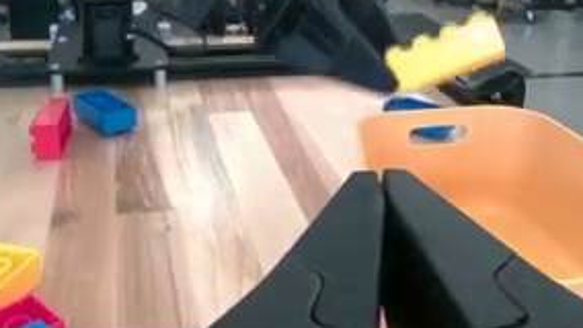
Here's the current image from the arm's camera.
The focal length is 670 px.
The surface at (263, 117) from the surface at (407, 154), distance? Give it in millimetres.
220 millimetres
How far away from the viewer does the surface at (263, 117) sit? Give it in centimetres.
65.8 centimetres
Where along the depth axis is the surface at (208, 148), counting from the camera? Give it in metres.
0.588 metres
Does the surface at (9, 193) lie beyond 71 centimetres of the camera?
no
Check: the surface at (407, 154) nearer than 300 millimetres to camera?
no
